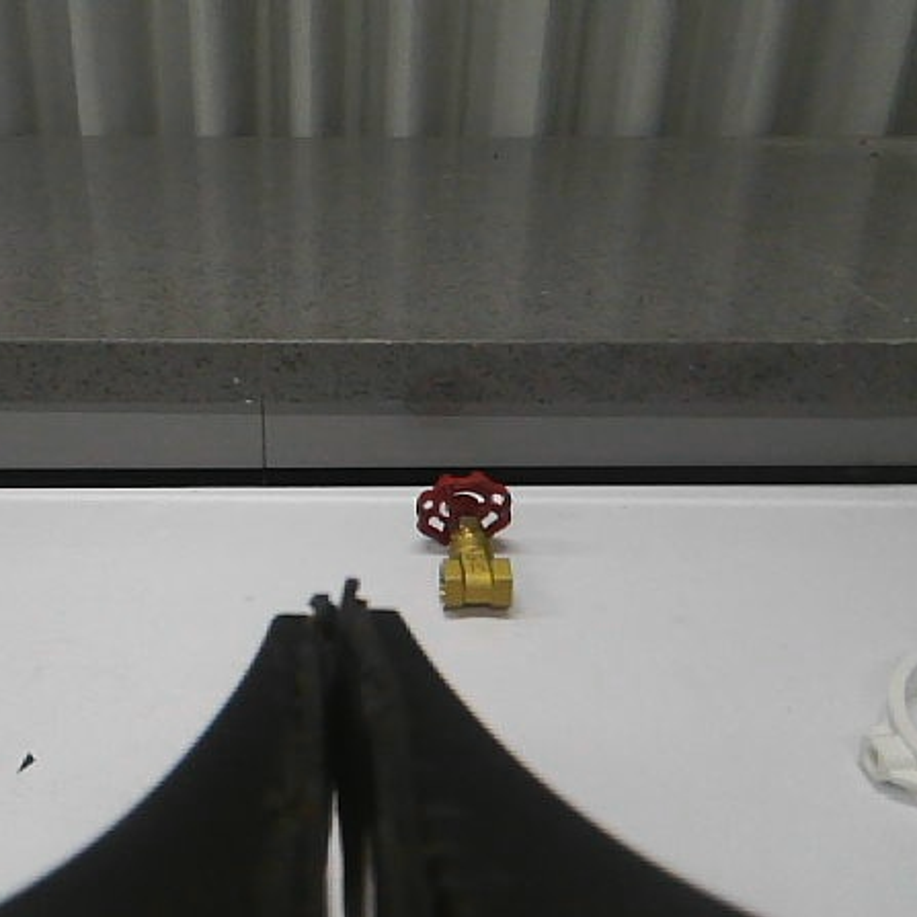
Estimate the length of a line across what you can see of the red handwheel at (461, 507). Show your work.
Real size ~ 5.0 cm
Endpoints: (417, 513), (509, 501)
Apparent size = sqrt((509 - 417)**2 + (513 - 501)**2) = 93 px
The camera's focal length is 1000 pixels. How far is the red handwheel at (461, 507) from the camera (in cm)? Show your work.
Depth = focal length * real size / apparent size = 1000 * 5.0 / 93 = 53.8 cm
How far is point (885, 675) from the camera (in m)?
0.464
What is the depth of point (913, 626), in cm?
49.6
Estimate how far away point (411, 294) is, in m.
0.654
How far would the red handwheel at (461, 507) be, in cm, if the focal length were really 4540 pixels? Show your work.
Depth = focal length * real size / apparent size = 4540 * 5.0 / 93 = 244.1 cm
